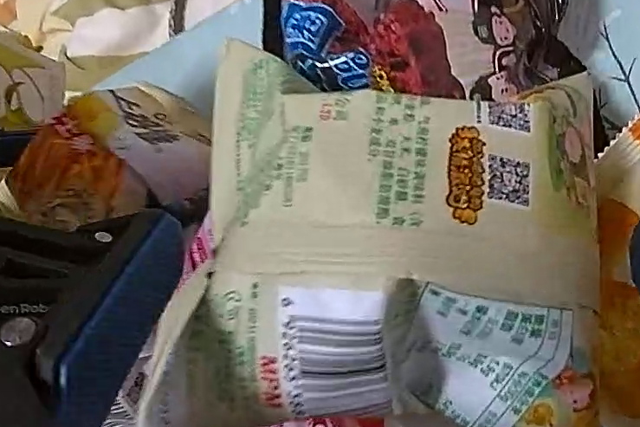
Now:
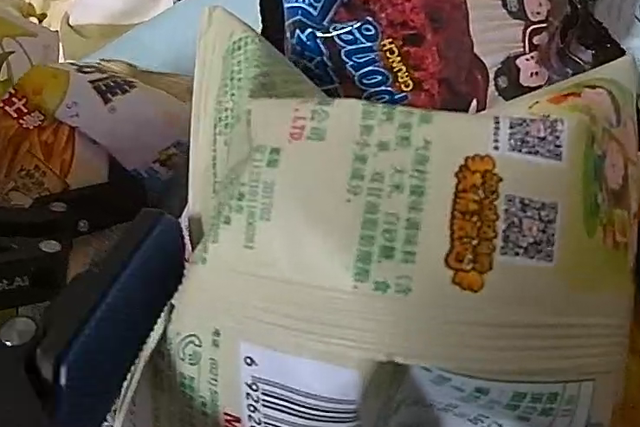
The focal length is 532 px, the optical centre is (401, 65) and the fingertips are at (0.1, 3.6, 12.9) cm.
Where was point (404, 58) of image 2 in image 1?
[391, 82]
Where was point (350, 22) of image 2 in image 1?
[344, 53]
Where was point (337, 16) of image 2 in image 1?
[332, 49]
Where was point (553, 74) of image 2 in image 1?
[521, 88]
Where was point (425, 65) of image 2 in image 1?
[410, 87]
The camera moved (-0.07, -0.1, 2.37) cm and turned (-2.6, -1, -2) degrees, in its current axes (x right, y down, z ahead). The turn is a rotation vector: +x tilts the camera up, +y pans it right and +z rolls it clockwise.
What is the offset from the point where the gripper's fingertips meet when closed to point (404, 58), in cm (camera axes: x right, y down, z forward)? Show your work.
In image 1: (391, 82)
Lens distortion: small
Corrected for the turn = (391, 82) rotated by (2.6, 1, 2) degrees = (400, 58)
Parallax in x = 400 − 404 = -4 px, too small to triangulate
Depth ≈ 13.4 cm
Right of the camera = (x − centre x) × depth / focal length = (404 − 401) × 13.4 / 532 = 0.1 cm
Down from the camera = (y − centre y) × depth / focal length = (58 − 65) × 13.4 / 532 = -0.2 cm
From the fingertips = (right, down, depth) − fingertips = (0.1, -0.2, 13.4) − (0.1, 3.6, 12.9) = (0.0, -3.8, 0.5) cm
Would closing now pinch that exact spot? no
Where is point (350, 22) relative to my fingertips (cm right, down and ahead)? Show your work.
In image 1: (344, 53)
Lens distortion: small
Corrected for the turn = (344, 53) rotated by (2.6, 1, 2) degrees = (354, 27)
Parallax in y = 27 − 22 = 5 px, too small to triangulate
Depth ≈ 13.8 cm
Right of the camera = (x − centre x) × depth / focal length = (350 − 401) × 13.8 / 532 = -1.3 cm
Down from the camera = (y − centre y) × depth / focal length = (22 − 65) × 13.8 / 532 = -1.1 cm
From the fingertips = (right, down, depth) − fingertips = (-1.3, -1.1, 13.8) − (0.1, 3.6, 12.9) = (-1.4, -4.7, 0.9) cm
Would closing now pinch that exact spot? no
